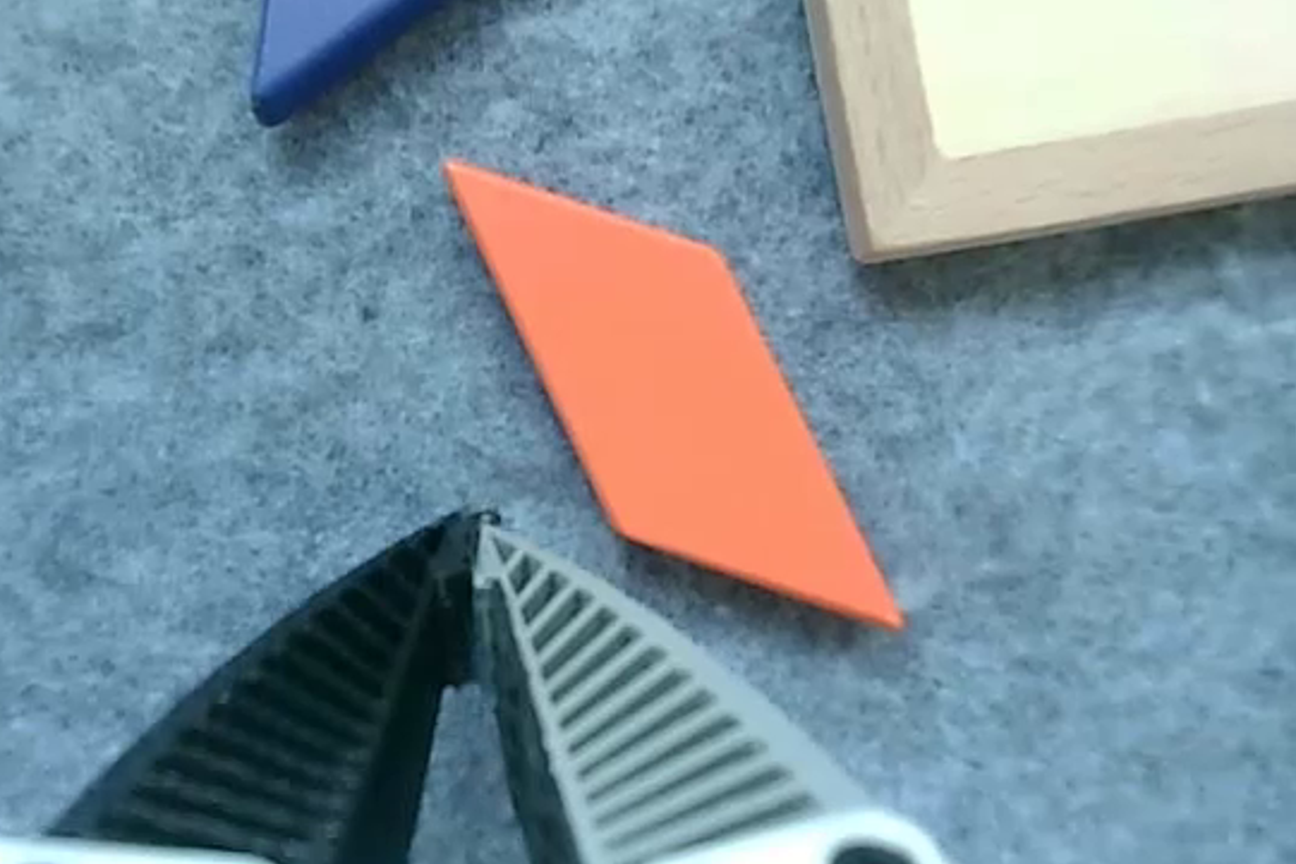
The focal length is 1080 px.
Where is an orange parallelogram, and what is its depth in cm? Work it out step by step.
Pixel: (671, 393)
Opposite edges: (573, 444), (768, 347)
Size in pixels = √((768 − 573)² + (444 − 347)²) = 218 px
True size ≈ 2.5 cm
Distance = focal length × true size / size in pixels = 1080 × 2.5 / 218 = 12.4 cm
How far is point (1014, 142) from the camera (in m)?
0.128
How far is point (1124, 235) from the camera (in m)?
0.130
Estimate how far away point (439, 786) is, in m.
0.129
